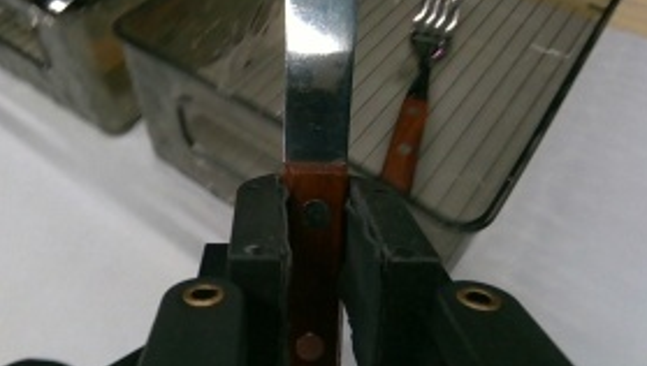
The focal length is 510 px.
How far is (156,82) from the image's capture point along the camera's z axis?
7.55 inches

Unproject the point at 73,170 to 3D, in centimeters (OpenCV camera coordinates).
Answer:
(-12.6, -0.6, 23.9)

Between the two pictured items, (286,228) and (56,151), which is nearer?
(286,228)

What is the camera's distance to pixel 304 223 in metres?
0.09

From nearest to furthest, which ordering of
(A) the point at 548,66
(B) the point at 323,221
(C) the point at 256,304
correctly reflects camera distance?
(C) the point at 256,304
(B) the point at 323,221
(A) the point at 548,66

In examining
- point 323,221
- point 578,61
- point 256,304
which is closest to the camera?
point 256,304

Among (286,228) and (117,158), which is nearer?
(286,228)

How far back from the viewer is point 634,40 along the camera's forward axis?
31.6 cm

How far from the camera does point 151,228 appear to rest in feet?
0.73

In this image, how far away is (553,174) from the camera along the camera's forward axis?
0.26 metres

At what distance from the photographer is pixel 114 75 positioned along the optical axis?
23.0 cm

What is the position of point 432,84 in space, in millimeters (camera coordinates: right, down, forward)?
(59, -55, 289)

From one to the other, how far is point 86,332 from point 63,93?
5.00 inches

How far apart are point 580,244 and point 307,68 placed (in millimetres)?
189

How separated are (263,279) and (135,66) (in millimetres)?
151

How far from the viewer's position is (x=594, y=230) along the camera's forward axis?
238mm

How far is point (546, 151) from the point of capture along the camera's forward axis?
264 millimetres

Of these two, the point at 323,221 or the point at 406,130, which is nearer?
the point at 323,221

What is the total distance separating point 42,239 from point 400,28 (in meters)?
0.23

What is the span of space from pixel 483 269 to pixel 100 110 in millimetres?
193

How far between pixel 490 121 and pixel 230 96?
0.16m

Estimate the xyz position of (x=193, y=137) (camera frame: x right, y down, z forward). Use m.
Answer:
(-0.055, -0.019, 0.209)

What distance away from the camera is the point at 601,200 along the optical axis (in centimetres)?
24.8
